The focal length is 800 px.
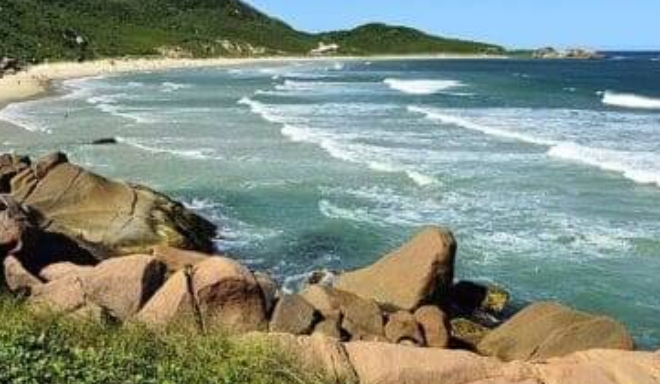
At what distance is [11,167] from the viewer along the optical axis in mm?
22922

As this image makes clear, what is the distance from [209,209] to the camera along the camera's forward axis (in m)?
24.5

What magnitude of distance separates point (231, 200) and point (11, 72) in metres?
54.0

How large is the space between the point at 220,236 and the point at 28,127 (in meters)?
24.7

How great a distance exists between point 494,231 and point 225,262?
447 inches

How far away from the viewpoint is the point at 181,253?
16749mm

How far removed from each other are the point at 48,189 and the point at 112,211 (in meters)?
2.17

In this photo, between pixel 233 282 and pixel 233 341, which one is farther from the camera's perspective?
pixel 233 282

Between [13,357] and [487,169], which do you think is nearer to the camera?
[13,357]

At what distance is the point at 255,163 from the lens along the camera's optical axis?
32.1 metres

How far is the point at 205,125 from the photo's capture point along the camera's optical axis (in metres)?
44.9

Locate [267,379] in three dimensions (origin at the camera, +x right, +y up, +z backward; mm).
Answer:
(-642, -1897, -8128)

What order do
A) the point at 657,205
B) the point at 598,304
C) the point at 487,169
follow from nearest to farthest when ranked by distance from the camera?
the point at 598,304, the point at 657,205, the point at 487,169

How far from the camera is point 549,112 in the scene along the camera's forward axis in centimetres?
5684

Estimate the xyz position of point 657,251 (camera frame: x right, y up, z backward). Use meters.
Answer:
(8.12, -1.46, -20.44)

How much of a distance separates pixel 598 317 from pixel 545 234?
8621 millimetres

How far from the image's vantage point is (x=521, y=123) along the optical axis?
48648 mm

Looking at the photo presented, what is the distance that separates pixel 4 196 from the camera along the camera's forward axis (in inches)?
688

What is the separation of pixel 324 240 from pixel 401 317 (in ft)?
22.6

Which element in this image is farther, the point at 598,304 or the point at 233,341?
the point at 598,304

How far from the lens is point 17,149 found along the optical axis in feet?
111

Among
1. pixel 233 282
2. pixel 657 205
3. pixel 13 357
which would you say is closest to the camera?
pixel 13 357

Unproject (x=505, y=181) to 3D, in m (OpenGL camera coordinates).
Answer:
(6.18, 0.38, -28.66)
